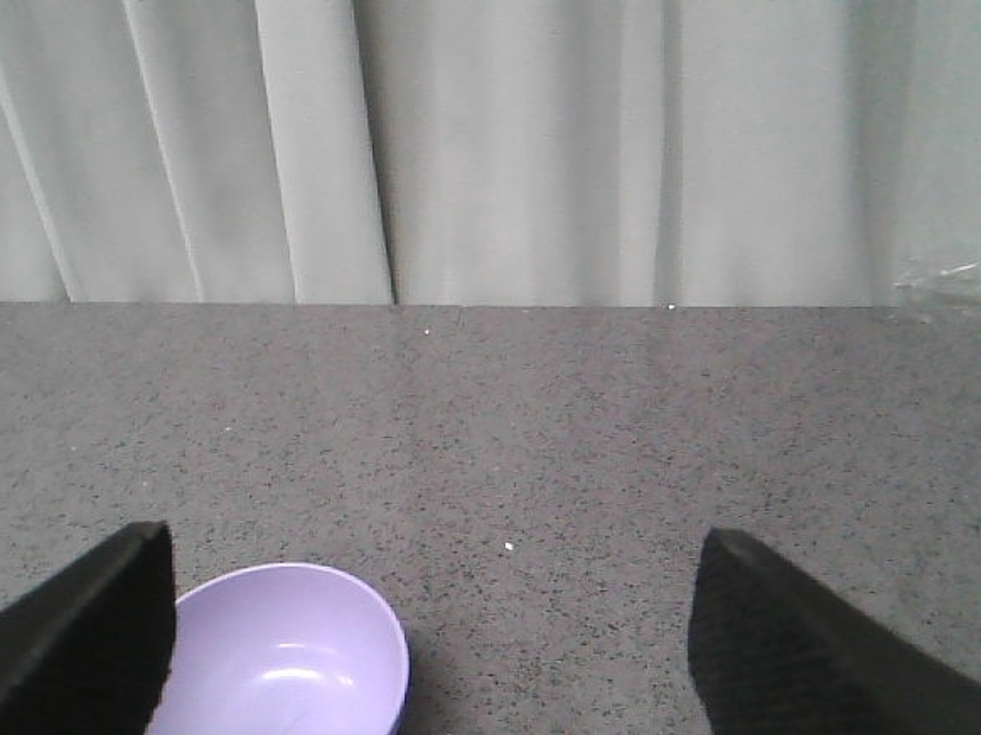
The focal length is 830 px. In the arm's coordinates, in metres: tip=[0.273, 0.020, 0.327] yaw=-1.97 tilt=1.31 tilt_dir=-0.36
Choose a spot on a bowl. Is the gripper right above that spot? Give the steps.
Bowl: pixel (282, 683)
Spot straight below the gripper: below the image
Offset right in the image ≈ -0.104 m
Offset up in the image ≈ 0.162 m
Image right, in the arm's axes = (cos(yaw), sin(yaw)) = (cos(-1.97), sin(-1.97)) = (-0.389, -0.921)
Image up, in the arm's axes = (-sin(yaw), cos(yaw)) = (0.921, -0.389)
Move = offset right · image right + offset up · image up = -0.104 · (-0.389, -0.921) + 0.162 · (0.921, -0.389) = (0.190, 0.033) m
New position = tip + move = (0.273, 0.020) + (0.190, 0.033) = (0.463, 0.053) m
Distance to move = √(0.190² + 0.033²) = 0.193 m
Lined up (within 0.02 m)? 0.193 ≥ 0.02, so no
